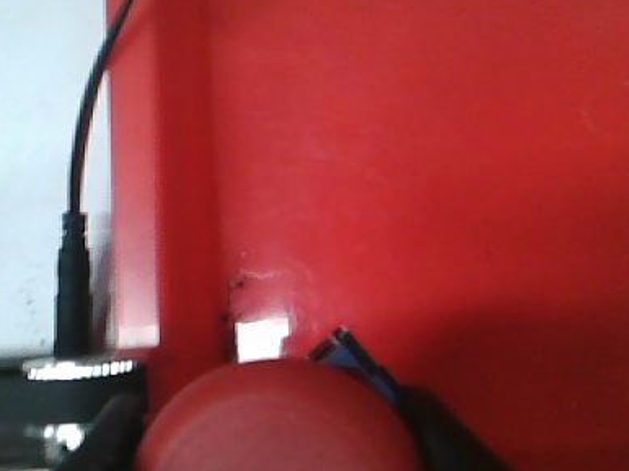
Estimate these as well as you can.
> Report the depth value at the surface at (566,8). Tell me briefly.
The estimated depth of the surface at (566,8) from the camera is 0.240m.
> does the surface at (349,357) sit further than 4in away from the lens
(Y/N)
Y
